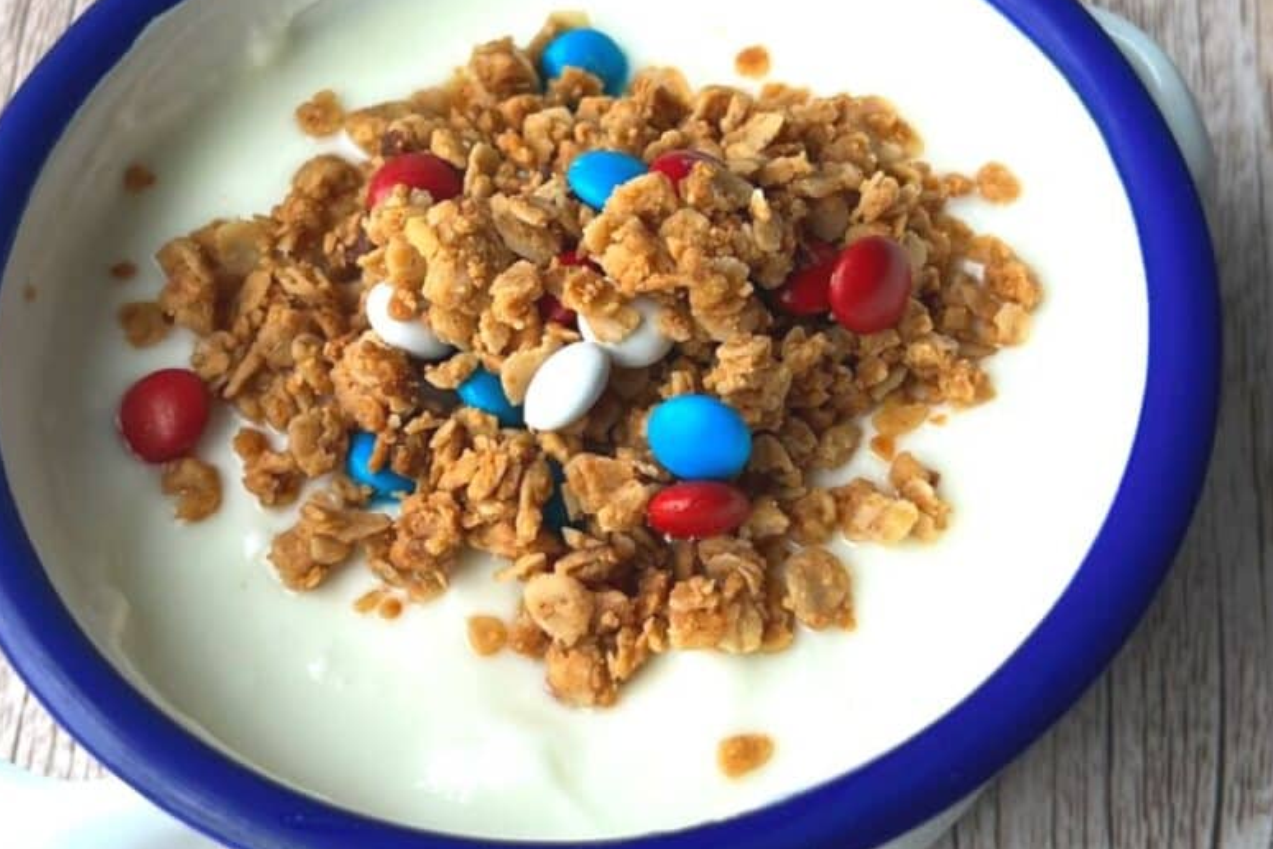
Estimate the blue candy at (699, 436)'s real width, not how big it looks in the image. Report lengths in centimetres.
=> around 1.3 centimetres
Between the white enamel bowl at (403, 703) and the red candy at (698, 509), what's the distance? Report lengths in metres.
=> around 0.043 metres
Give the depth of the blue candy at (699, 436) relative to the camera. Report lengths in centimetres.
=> around 33.9 centimetres
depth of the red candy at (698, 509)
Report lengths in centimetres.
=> around 33.8 centimetres
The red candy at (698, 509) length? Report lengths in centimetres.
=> around 1.2 centimetres
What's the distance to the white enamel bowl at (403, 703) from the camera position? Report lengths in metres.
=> around 0.345 metres
